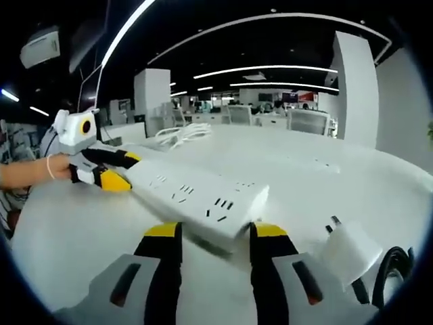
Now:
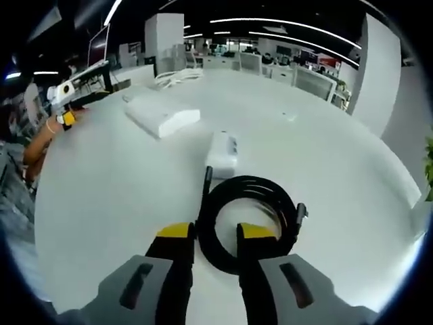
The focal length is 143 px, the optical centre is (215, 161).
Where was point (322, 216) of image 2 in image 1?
out of view
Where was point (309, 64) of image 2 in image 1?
[290, 105]
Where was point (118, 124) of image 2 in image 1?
[114, 204]
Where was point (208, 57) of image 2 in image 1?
[196, 115]
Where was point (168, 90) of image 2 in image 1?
[177, 150]
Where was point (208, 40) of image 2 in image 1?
[192, 98]
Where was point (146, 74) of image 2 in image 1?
[137, 133]
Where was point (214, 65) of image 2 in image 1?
[204, 122]
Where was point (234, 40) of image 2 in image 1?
[216, 96]
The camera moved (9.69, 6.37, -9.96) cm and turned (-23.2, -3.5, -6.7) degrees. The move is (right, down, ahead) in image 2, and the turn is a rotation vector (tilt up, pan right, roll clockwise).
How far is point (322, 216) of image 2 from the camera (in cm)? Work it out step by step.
Same point in image 1: out of view, so can't triangulate
Estimated depth ≈ 13.1 cm
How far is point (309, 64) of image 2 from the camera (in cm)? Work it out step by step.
Same point in image 1: (290, 105)
Lens distortion: too large to triangulate
Estimated depth ≈ 297.9 cm
